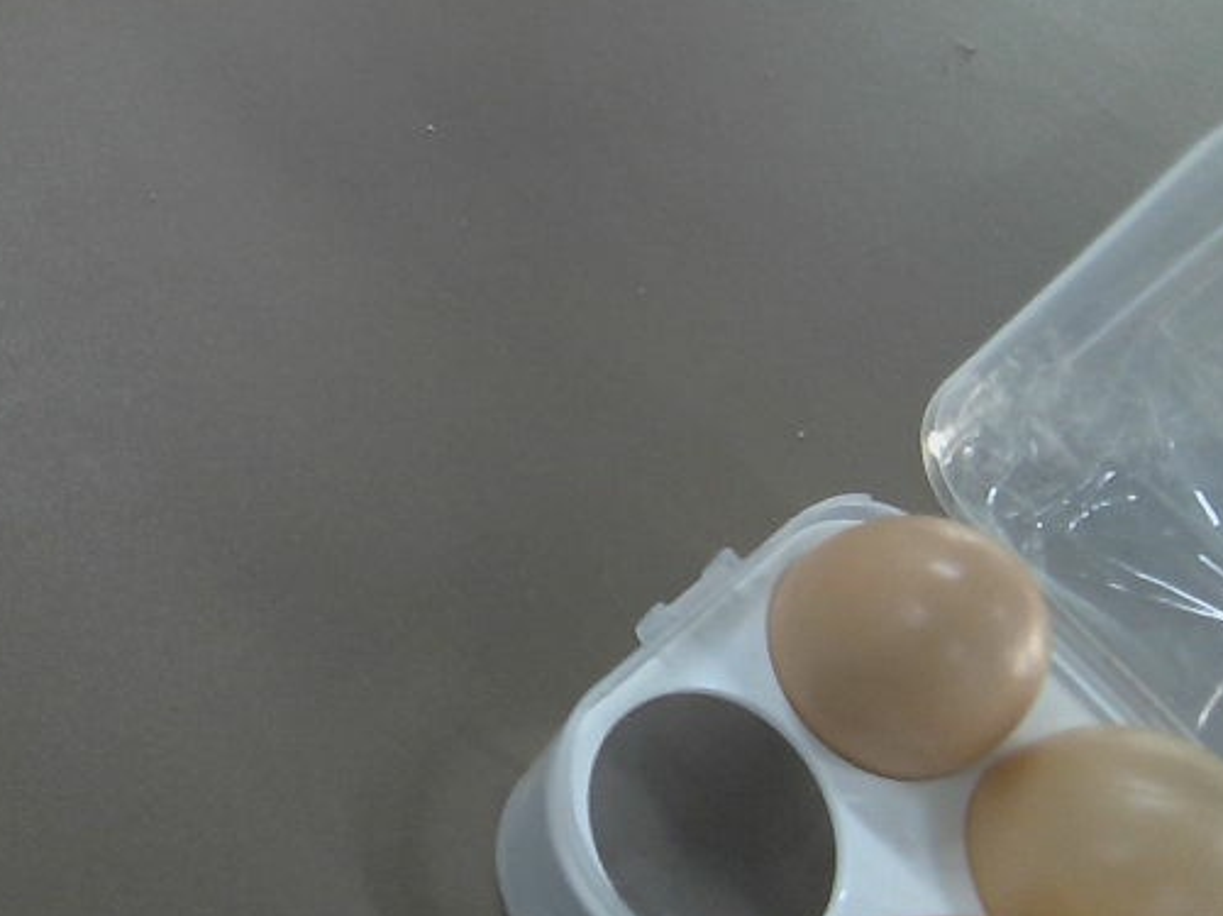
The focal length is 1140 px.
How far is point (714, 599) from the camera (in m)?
0.19
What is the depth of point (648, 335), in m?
0.27
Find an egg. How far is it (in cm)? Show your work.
Pixel: (906, 628)
Edges: (818, 546), (1006, 734)
Size in the image = √((1006 − 818)² + (734 − 546)²) = 266 px
True size ≈ 4.0 cm
Distance = focal length × true size ÷ size in the image = 1140 × 4.0 ÷ 266 = 17.1 cm
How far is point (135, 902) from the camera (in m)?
0.17
